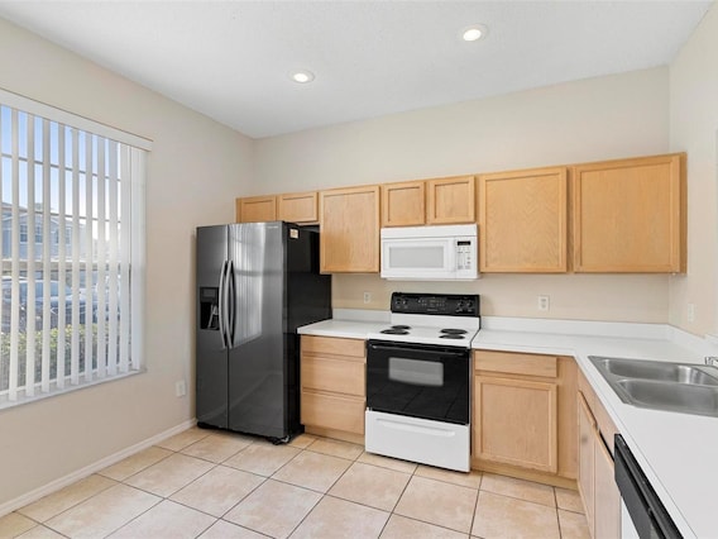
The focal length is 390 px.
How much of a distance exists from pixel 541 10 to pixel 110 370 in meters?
3.52

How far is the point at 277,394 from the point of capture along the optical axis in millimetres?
2999

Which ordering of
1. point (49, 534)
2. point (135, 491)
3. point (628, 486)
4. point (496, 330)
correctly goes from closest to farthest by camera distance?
point (628, 486) < point (49, 534) < point (135, 491) < point (496, 330)

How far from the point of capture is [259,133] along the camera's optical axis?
393 centimetres

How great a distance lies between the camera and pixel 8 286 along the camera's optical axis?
221 cm

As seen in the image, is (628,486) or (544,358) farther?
(544,358)

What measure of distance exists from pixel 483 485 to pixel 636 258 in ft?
5.63

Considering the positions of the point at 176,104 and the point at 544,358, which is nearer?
the point at 544,358

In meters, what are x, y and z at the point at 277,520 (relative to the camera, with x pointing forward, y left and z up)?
(2.11, 0.44, -1.36)

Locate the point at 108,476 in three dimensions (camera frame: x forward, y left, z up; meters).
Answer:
(2.57, 1.64, -1.36)

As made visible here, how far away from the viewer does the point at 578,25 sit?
2.22m

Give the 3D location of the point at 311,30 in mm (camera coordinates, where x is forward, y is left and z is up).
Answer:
(2274, 275, 1393)

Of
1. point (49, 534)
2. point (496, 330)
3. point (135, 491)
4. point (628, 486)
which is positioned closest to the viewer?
point (628, 486)

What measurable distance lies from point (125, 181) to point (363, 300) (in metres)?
2.09

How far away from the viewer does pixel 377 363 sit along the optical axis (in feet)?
9.17

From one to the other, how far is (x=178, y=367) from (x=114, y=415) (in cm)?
58

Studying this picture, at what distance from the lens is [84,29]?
2.28 meters

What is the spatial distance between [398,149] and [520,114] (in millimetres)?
1003

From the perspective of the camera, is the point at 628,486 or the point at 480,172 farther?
the point at 480,172

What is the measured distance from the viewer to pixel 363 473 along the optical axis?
2.58 metres

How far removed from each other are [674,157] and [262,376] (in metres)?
3.14

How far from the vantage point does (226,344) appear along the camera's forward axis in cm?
316

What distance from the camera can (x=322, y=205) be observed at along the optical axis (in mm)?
3341
